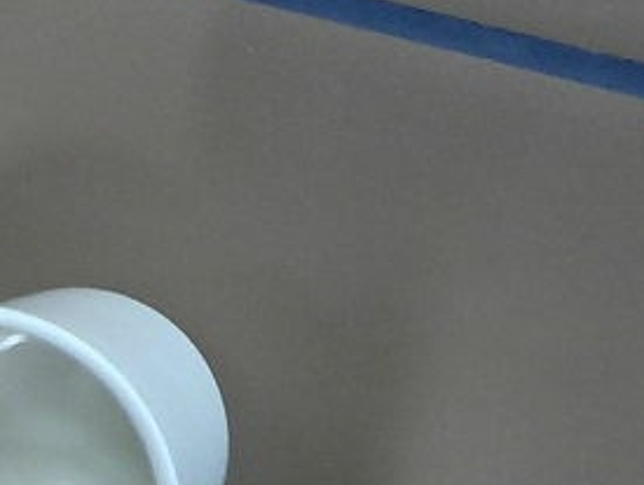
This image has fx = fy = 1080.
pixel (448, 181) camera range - 317 mm
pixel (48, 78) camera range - 326 mm
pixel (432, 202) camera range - 318 mm
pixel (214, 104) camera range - 322 mm
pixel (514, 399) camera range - 320 mm
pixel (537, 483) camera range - 321 mm
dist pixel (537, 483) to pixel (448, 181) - 92 mm
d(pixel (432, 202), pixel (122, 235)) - 93 mm
